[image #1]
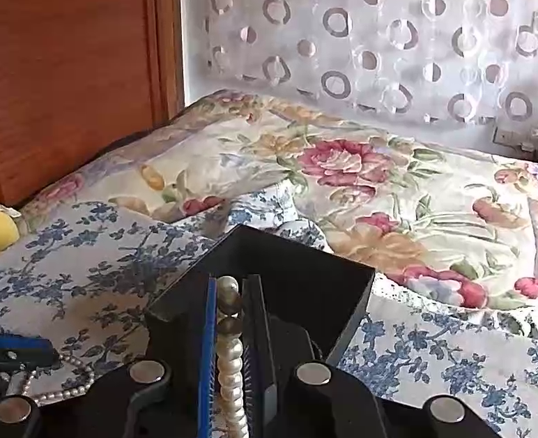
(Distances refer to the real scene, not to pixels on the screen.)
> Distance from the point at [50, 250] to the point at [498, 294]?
77.5 centimetres
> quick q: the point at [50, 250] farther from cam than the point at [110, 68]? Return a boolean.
False
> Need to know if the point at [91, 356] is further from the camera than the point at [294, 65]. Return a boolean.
False
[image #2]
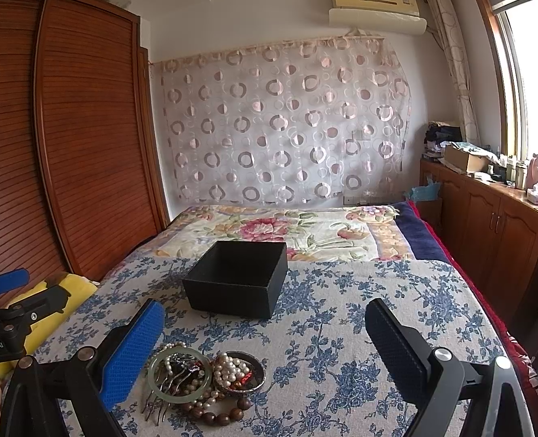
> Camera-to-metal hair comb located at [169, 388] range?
20.3 centimetres
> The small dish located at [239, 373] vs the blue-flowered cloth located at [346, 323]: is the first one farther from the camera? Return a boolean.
False
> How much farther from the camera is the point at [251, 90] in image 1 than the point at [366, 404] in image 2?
211.2 centimetres
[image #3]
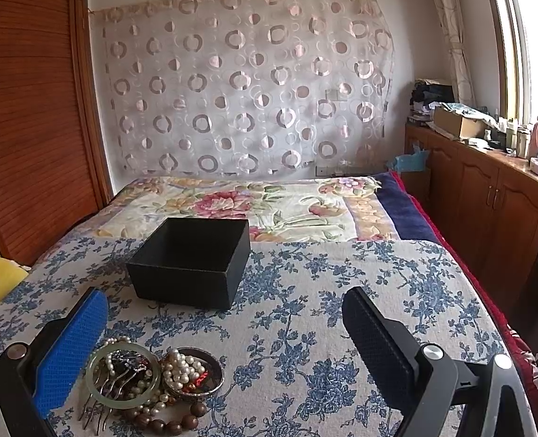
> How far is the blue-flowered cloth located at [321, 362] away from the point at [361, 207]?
105.6 centimetres
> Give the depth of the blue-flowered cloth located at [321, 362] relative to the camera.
25.0 centimetres
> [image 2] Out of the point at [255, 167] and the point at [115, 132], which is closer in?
The point at [115, 132]
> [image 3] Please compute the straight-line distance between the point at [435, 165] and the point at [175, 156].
193.3 centimetres
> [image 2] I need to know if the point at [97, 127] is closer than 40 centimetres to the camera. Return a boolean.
False
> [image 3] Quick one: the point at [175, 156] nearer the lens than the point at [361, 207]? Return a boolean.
False
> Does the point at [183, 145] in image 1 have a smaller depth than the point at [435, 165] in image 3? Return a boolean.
True
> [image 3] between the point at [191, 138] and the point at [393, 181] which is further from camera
The point at [191, 138]
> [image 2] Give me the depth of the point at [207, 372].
21.6 centimetres
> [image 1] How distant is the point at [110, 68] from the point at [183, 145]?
33.7 centimetres
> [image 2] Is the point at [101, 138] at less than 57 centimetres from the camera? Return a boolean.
False
